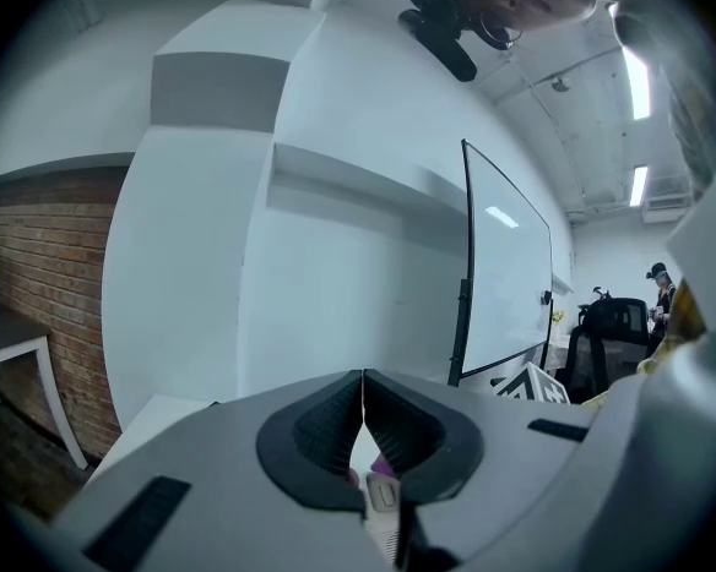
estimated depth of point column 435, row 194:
67 centimetres
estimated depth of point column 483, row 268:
57 centimetres
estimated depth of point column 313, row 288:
65 centimetres
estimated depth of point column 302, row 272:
63 centimetres
